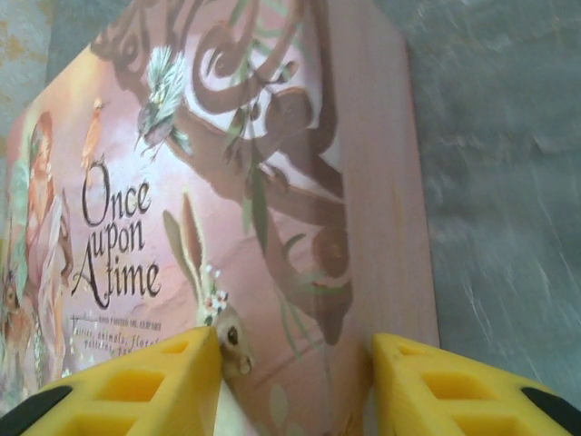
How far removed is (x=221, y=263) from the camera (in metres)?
0.089

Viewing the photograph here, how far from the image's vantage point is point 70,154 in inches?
5.95

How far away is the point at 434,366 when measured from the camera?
7.2 cm

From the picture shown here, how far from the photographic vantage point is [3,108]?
0.502 meters

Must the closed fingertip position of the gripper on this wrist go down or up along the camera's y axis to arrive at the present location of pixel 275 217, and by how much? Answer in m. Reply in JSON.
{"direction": "up", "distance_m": 0.035}

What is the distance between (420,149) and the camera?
147mm

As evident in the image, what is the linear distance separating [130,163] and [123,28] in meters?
0.053

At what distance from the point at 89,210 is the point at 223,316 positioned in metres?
0.083

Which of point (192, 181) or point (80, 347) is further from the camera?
point (80, 347)

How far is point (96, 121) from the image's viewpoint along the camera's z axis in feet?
0.448

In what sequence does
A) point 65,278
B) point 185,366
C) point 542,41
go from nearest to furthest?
point 185,366
point 542,41
point 65,278

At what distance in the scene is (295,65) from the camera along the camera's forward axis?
78mm

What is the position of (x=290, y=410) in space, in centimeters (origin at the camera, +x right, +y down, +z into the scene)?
(-0.1, 4.2, 7.5)

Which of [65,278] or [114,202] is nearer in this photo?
[114,202]

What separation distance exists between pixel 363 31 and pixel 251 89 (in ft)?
0.146

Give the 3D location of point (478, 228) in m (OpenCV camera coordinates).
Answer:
(0.069, 0.005, 0.132)

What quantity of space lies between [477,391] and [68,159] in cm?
16.7

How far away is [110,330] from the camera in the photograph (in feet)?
0.401

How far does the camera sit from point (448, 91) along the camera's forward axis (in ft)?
0.464

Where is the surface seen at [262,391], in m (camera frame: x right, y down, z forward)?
(-0.007, 0.040, 0.080)

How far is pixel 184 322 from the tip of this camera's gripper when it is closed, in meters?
0.031

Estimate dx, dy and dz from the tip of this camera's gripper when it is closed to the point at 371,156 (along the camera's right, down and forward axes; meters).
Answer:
(0.021, -0.052, 0.006)

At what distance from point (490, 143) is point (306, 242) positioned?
9.6cm

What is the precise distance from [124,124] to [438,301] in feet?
0.441

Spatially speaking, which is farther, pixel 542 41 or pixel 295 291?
pixel 542 41

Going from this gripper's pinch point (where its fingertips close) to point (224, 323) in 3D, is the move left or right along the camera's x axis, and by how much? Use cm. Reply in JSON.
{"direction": "left", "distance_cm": 1.7}

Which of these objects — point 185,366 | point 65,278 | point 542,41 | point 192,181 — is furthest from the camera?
point 65,278
